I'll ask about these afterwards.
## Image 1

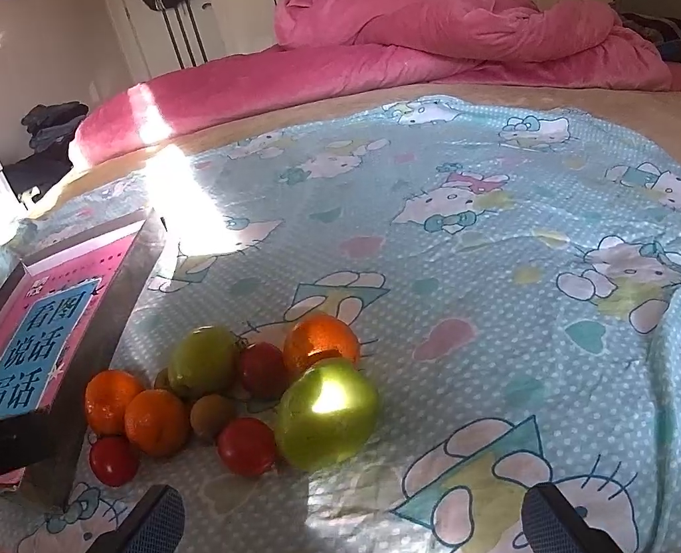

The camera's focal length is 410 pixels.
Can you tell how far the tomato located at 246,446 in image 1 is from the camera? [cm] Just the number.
17.6
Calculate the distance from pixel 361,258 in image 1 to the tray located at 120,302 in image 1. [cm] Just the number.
19.8
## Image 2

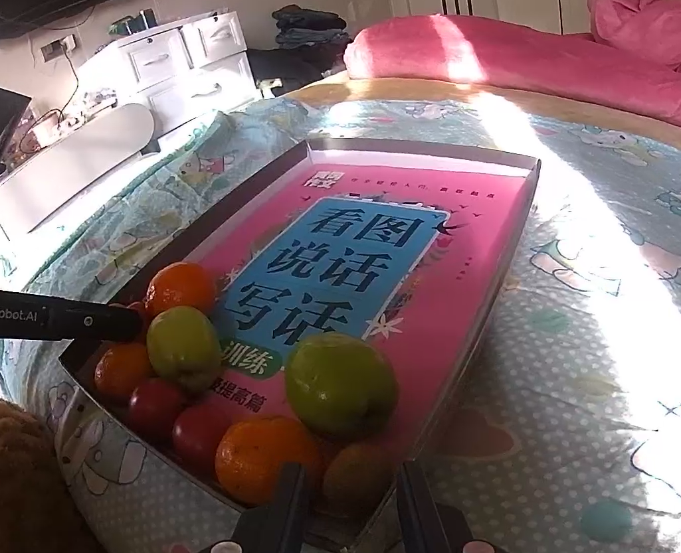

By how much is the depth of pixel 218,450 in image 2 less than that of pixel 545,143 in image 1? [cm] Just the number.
29.7
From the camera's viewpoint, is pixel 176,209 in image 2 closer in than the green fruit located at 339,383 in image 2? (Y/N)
N
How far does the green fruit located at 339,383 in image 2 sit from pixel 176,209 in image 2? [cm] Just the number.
35.4
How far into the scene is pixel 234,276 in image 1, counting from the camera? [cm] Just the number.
31.8
